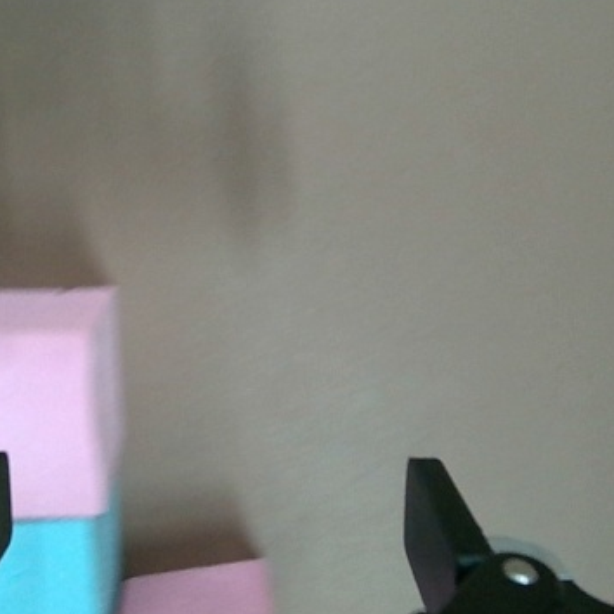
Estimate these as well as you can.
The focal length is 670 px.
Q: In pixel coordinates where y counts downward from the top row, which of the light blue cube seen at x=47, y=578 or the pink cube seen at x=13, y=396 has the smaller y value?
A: the pink cube
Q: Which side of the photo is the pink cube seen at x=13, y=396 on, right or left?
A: left
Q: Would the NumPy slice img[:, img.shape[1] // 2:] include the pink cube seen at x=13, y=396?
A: no
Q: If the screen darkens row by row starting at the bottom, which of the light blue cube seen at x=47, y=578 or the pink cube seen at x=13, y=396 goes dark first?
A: the light blue cube
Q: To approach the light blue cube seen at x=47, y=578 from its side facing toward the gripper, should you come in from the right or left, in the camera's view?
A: right
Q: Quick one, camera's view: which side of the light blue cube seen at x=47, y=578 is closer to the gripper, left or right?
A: right
